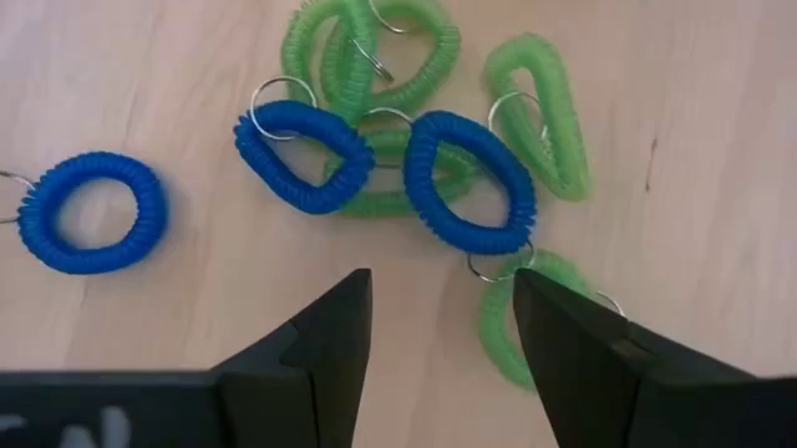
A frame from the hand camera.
1. What distance along the pointing axis separates the jaws from the green coil at pixel column 554, row 157? Measure in cm. Tell me briefly.
Around 5 centimetres forward.
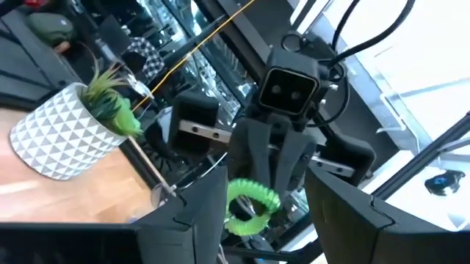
2. What distance along the pointing axis separates the jaws from the green coil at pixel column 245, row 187? Measure in cm. Tell me briefly.
Around 4 centimetres forward.
